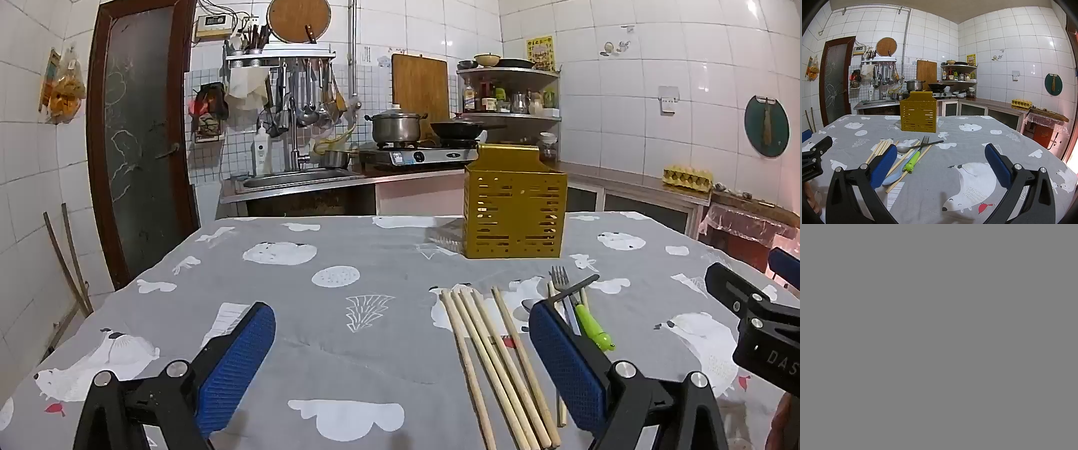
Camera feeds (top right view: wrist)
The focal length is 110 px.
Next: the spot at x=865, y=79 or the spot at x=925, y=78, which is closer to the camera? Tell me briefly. The spot at x=865, y=79 is in front.
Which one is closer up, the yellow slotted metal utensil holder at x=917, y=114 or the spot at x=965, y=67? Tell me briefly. Closer: the yellow slotted metal utensil holder at x=917, y=114
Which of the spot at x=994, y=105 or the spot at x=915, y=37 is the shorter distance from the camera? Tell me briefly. Pretty sure it's the spot at x=994, y=105.
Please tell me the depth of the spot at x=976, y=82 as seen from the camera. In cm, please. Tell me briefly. 205 cm from the camera.
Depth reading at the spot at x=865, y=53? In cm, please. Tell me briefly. I'd estimate 117 cm.
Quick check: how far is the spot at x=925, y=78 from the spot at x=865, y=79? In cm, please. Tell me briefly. I get 109 cm.
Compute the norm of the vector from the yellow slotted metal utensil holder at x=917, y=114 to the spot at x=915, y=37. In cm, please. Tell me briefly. Somewhere around 193 cm.
